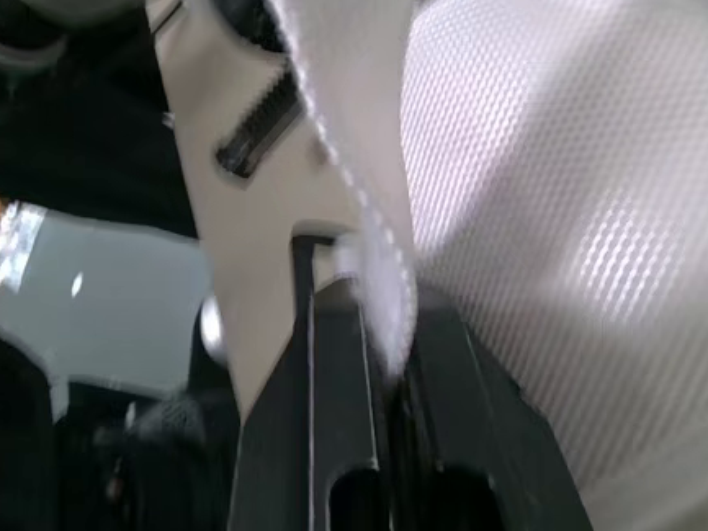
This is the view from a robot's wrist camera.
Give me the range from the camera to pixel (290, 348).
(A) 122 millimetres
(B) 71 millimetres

B

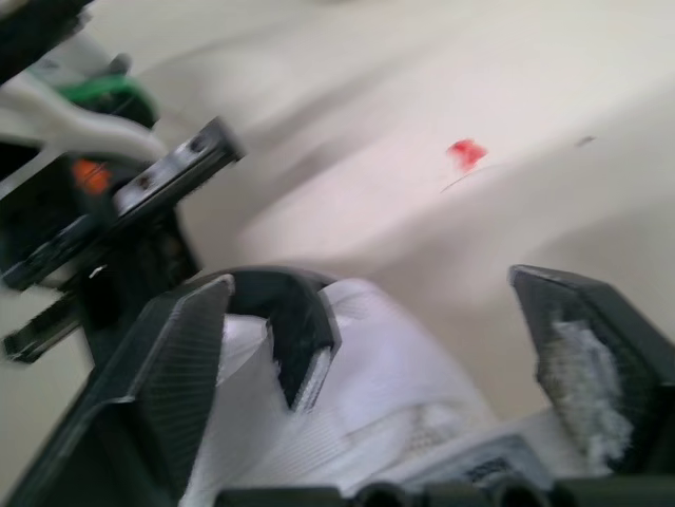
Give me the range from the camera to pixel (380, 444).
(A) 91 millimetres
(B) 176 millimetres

A

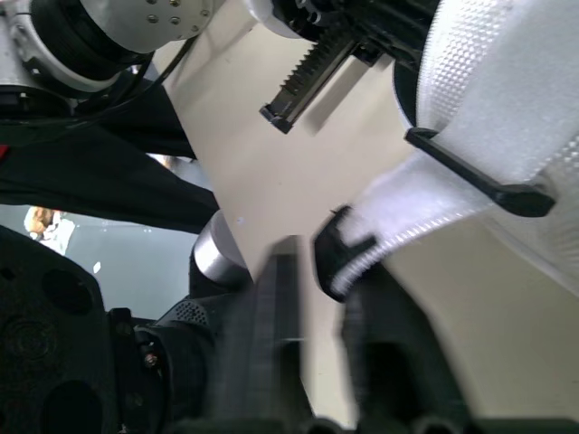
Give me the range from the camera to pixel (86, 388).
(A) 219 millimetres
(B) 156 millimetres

B

